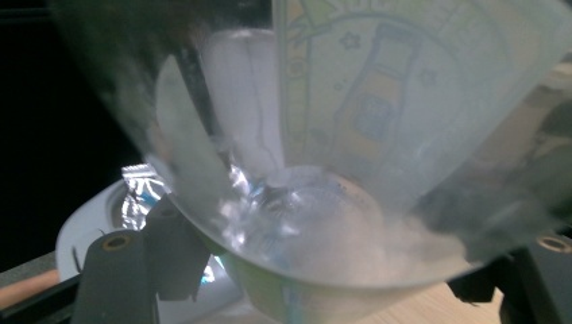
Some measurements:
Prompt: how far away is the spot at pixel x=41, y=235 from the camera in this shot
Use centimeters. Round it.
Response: ~113cm.

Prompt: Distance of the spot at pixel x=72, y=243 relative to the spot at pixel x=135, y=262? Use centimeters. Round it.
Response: ~20cm.

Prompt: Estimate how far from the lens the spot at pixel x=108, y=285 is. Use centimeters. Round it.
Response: ~5cm.

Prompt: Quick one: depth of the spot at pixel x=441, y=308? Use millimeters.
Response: ~411mm.

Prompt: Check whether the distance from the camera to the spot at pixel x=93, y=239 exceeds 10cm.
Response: Yes.

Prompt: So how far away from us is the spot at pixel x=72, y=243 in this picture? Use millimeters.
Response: ~208mm.

